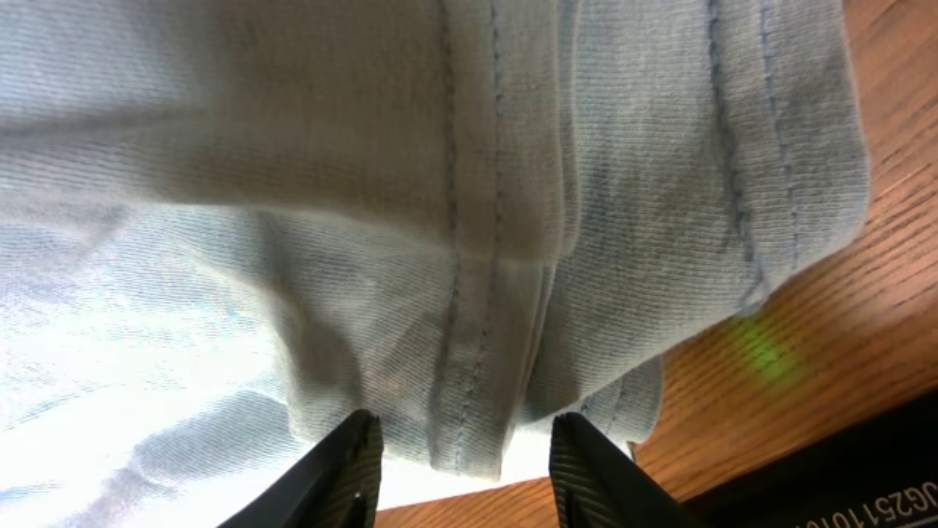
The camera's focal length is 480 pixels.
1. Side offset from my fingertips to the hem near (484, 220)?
right: 3 mm
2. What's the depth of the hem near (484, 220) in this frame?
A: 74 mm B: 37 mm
A
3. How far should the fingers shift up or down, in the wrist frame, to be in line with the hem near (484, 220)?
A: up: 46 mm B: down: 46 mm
A
